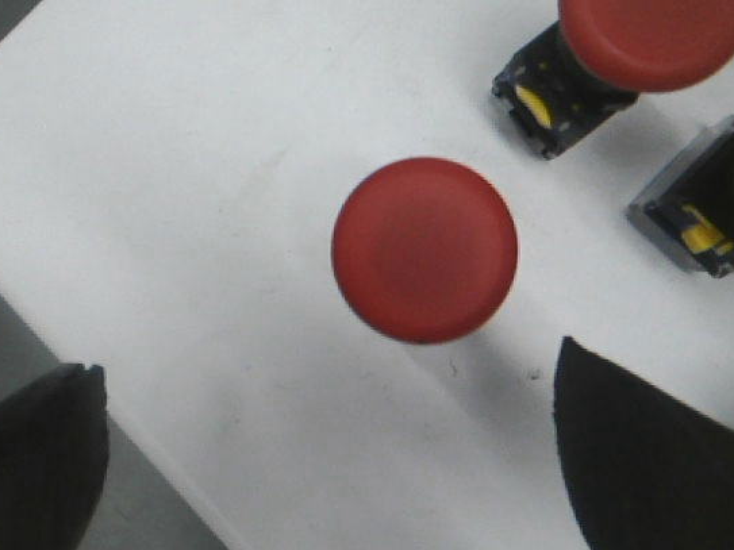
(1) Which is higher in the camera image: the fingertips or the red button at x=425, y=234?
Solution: The red button at x=425, y=234
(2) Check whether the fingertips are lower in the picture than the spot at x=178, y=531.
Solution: No
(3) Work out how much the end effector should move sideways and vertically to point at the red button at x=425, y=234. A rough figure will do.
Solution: Right by 2 centimetres and up by 3 centimetres
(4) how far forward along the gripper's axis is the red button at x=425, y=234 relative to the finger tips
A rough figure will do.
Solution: 3 centimetres
